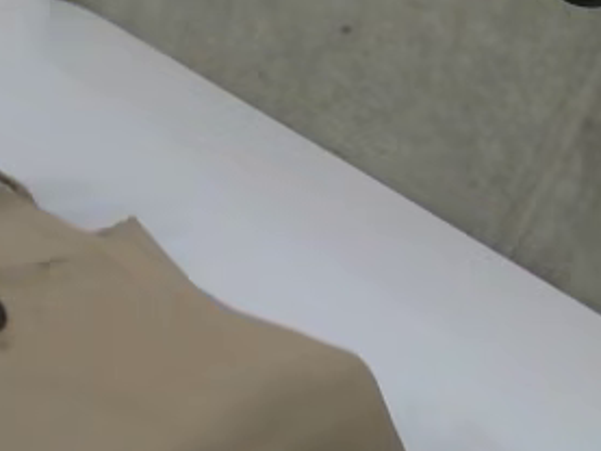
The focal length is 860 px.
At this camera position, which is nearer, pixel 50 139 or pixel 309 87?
pixel 50 139

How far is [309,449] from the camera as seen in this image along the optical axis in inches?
10.78

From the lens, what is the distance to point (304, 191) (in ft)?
2.069

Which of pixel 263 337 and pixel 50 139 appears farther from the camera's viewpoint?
pixel 50 139

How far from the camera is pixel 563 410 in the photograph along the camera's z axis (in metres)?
0.453

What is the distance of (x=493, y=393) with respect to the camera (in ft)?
1.449

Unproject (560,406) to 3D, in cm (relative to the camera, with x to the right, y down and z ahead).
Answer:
(14.1, 9.8, 45.7)

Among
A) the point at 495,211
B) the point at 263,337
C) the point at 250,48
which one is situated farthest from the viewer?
the point at 250,48

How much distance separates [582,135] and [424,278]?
0.169 metres

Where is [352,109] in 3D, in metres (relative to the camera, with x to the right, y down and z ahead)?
(0.045, -0.098, 0.730)

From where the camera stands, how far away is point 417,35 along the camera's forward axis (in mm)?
685

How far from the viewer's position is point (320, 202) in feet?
2.025

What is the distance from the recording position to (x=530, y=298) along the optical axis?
23.50 inches

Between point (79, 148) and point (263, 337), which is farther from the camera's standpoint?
point (79, 148)

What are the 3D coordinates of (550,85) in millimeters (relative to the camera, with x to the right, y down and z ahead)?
(183, -102, 625)

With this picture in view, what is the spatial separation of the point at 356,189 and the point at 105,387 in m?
0.433

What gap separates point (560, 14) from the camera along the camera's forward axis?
614mm

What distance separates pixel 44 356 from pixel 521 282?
1.399ft

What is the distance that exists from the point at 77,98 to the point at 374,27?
246mm

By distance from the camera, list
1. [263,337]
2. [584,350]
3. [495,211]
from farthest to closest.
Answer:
1. [495,211]
2. [584,350]
3. [263,337]

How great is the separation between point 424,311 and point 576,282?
179mm

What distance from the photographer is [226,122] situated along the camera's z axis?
718mm

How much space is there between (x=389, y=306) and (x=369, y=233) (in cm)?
10.9
